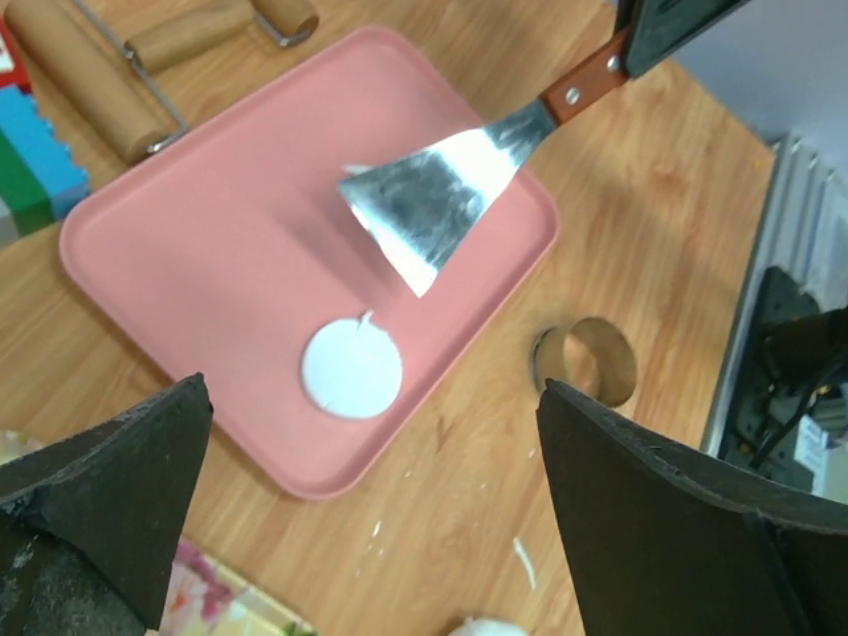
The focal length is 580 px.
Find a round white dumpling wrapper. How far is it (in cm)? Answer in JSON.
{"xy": [350, 358], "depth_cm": 36.0}
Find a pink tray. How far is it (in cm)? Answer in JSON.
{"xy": [221, 255], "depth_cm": 34.9}
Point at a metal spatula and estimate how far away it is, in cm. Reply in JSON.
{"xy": [420, 199], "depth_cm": 33.4}
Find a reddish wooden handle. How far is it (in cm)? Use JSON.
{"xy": [596, 76], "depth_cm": 32.6}
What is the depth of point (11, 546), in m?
0.067
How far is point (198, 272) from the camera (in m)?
0.340
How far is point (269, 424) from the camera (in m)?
0.331
